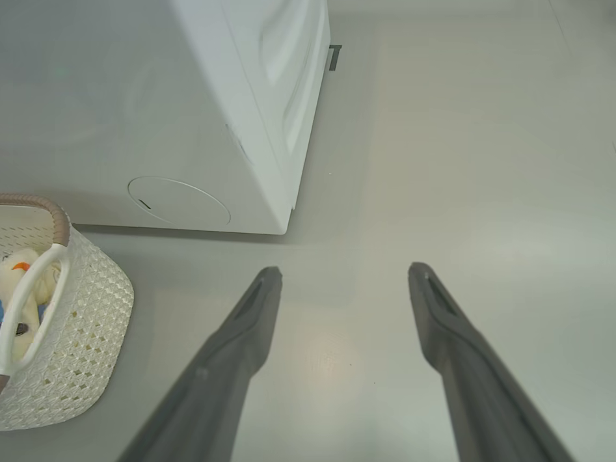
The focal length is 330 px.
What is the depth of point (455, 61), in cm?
56.7
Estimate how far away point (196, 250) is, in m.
0.421
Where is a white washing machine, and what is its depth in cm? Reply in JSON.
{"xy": [125, 107], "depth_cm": 22.8}
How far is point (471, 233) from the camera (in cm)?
40.5
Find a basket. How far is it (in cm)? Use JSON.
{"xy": [47, 387], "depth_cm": 26.1}
